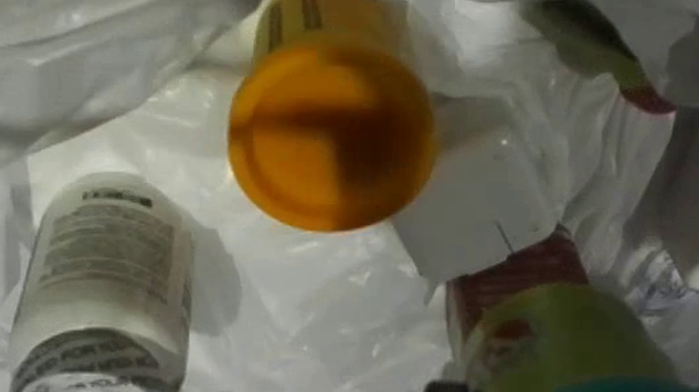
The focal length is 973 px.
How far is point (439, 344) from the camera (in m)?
0.342
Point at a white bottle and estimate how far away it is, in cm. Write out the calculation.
Position in the image: (103, 305)
Edges: (13, 317), (188, 333)
Size in the image = √((188 - 13)² + (333 - 317)²) = 176 px
Physical size ≈ 4.4 cm
Depth = focal length × physical size / size in the image = 973 × 4.4 / 176 = 24.3 cm
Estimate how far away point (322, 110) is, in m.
0.228
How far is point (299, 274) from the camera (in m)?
0.322
